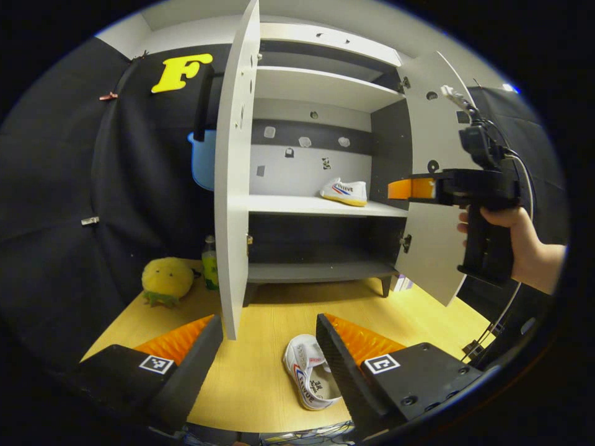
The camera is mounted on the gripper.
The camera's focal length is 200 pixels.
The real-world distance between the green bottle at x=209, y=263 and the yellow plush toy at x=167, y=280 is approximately 15.4cm.
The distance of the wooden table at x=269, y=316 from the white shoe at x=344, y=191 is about 45.4cm.
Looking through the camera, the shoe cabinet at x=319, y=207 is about 46.9cm away.
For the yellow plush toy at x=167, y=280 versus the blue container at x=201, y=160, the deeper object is the blue container.
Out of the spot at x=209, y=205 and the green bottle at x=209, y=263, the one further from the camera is the spot at x=209, y=205.
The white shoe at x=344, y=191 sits 56.2cm from the camera.
